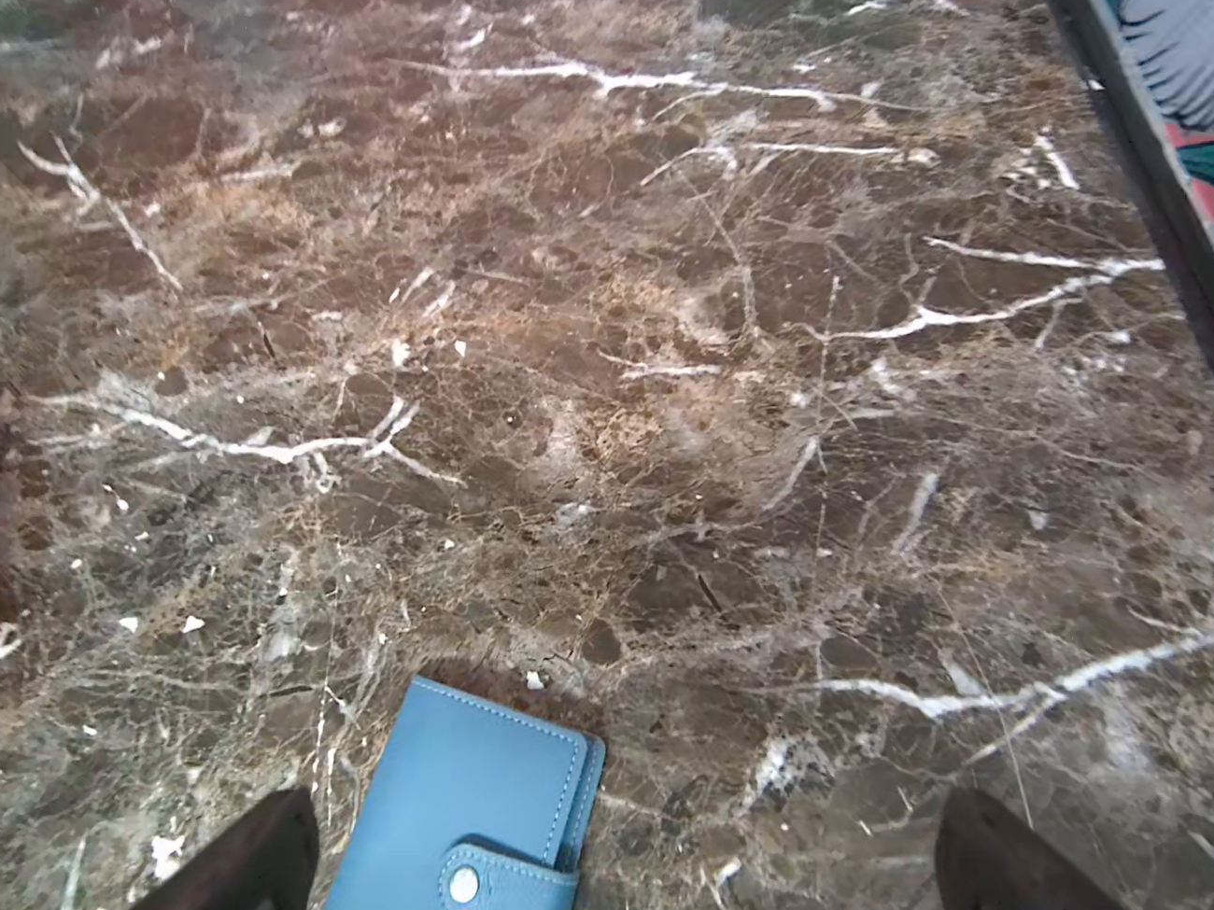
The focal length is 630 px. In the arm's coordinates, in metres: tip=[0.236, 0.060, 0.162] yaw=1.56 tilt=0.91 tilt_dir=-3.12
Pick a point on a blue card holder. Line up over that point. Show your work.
Blue card holder: at (457, 878)
Spot straight below the gripper: (635, 802)
Error right in the picture ≈ -0.062 m
Error up in the picture ≈ -0.021 m
Picture right, in the arm's axes = (cos(yaw), sin(yaw)) = (cos(1.56), sin(1.56)) = (0.011, 1.000)
Picture up, in the arm's axes = (-sin(yaw), cos(yaw)) = (-1.000, 0.011)
Move = error right × picture right + error up × picture up = -0.062 × (0.011, 1.000) + (-0.021) × (-1.000, 0.011) = (0.020, -0.062) m
Target = tip + move = (0.236, 0.060) + (0.020, -0.062) = (0.256, -0.002) m
Length of the move = √(0.020² + (-0.062)²) = 0.065 m
Lined up to begin with (within 0.02 m)? 0.065 ≥ 0.02, so no
